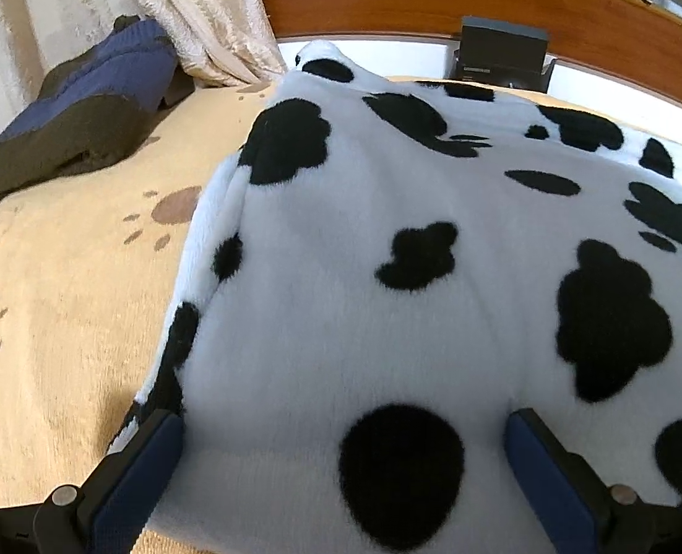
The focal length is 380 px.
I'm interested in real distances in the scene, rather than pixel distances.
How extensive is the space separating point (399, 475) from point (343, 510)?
0.057 feet

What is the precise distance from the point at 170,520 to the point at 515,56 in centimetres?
44.5

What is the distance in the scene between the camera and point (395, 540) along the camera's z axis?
0.079 metres

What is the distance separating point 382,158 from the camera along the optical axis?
0.492 ft

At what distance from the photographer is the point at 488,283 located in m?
0.118

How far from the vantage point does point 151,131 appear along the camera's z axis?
329 mm

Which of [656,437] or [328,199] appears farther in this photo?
[328,199]

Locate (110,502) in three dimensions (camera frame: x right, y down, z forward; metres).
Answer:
(-0.049, 0.046, 0.058)

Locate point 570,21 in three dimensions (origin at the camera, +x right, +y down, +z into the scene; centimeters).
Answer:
(24.3, -27.8, 28.2)

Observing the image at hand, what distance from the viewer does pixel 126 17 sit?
303mm

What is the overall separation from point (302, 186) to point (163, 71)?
0.301m

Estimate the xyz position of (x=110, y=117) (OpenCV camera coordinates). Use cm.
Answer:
(-19.9, -14.1, 26.6)

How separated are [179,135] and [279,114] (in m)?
0.203

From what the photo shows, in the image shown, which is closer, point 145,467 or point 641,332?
point 145,467

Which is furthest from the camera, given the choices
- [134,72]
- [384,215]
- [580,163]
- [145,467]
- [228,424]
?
[134,72]

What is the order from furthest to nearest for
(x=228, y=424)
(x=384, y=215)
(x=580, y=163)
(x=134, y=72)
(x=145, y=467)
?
(x=134, y=72), (x=580, y=163), (x=384, y=215), (x=228, y=424), (x=145, y=467)

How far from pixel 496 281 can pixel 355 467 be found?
0.241 ft

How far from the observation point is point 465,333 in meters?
0.109

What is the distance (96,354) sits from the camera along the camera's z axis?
148 mm

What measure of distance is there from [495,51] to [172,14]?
33.7 centimetres

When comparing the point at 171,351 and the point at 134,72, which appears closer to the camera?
the point at 171,351

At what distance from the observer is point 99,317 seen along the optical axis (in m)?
0.164

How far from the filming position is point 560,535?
0.198 ft
